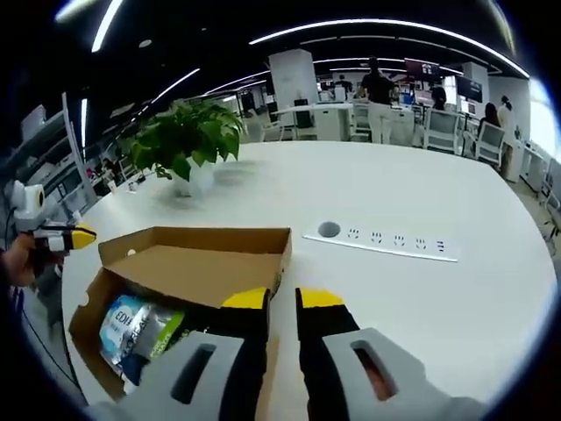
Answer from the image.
shallower of the spot at pixel (381, 297) and the shoe box at (188, 263) = The spot at pixel (381, 297)
lens-to-spot at pixel (131, 149) distance = 39.8 cm
the spot at pixel (301, 226) observed depth = 34.3 cm
the spot at pixel (335, 260) range from camera = 26.2 cm
the spot at pixel (335, 260) to the shoe box at (188, 263) straight line = 21.9 cm
farther from lens, the spot at pixel (355, 199) or the spot at pixel (246, 286) = The spot at pixel (355, 199)
the spot at pixel (301, 119) z-depth = 392.8 cm
